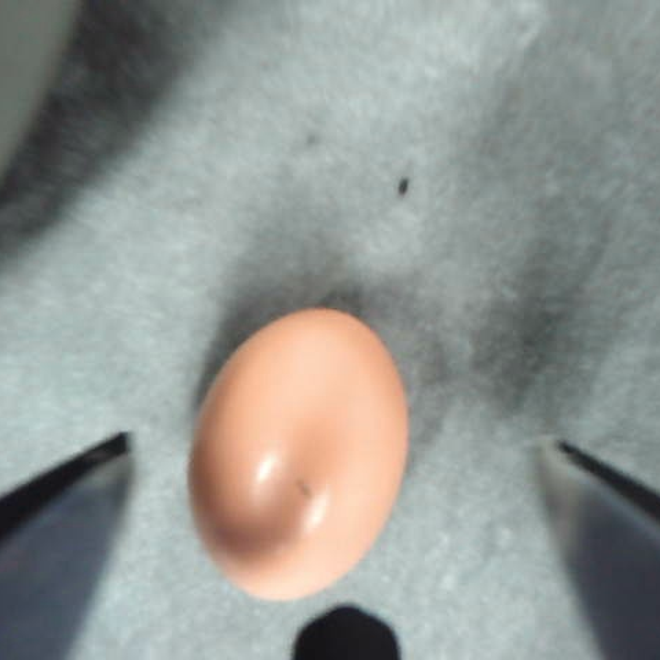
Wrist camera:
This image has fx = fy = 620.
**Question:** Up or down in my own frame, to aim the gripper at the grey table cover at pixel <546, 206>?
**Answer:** It's up in the gripper's frame.

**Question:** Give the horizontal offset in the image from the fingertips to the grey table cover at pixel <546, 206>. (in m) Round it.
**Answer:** About 0.05m right.

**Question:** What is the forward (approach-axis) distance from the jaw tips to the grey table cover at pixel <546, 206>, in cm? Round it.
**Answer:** Around 3cm to go.

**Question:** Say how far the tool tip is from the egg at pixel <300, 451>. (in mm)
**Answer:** I'd put it at 20mm.

